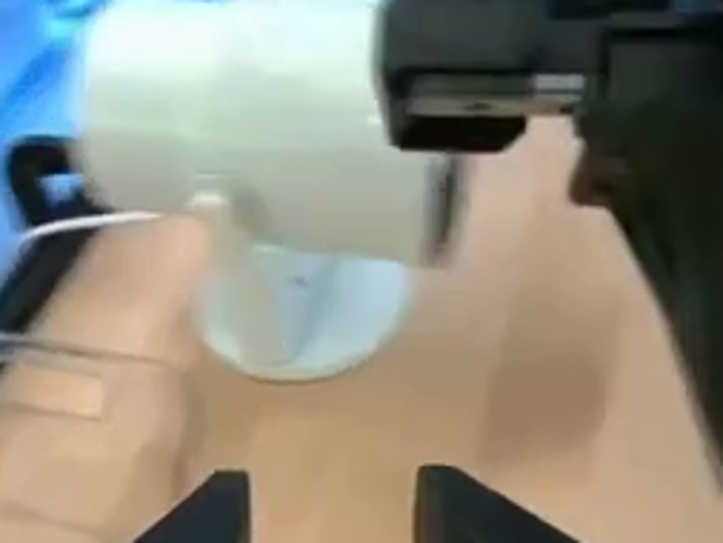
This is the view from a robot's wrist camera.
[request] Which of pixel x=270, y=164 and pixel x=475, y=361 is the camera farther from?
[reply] pixel x=475, y=361
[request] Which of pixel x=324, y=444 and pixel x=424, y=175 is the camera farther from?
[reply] pixel x=324, y=444
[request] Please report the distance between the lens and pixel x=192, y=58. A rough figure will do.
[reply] approximately 36 centimetres
